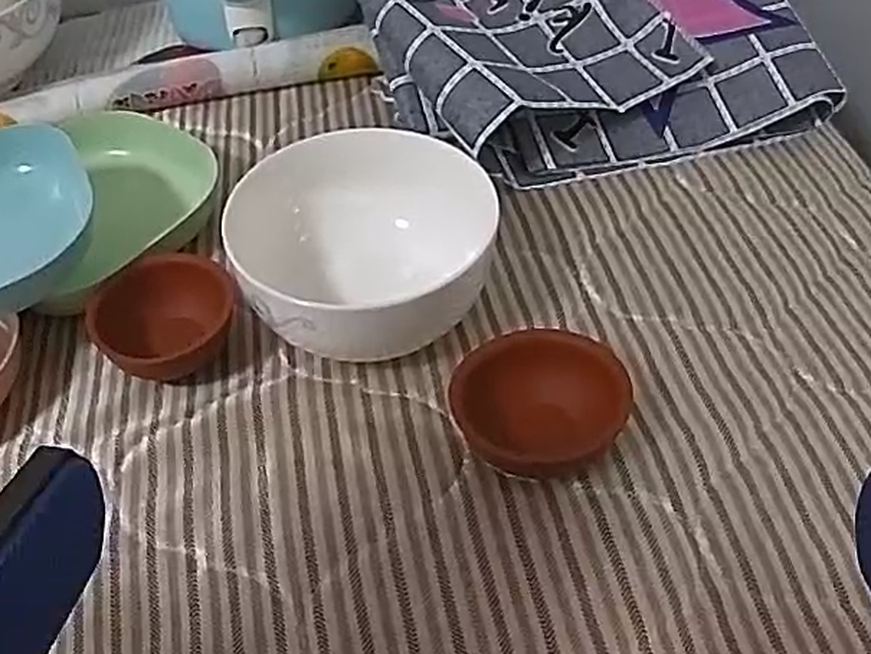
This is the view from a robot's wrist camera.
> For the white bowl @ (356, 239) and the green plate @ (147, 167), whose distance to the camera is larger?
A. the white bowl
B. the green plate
B
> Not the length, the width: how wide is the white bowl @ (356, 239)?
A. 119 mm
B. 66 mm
A
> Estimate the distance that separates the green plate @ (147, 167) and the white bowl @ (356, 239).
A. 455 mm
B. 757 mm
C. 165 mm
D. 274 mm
C
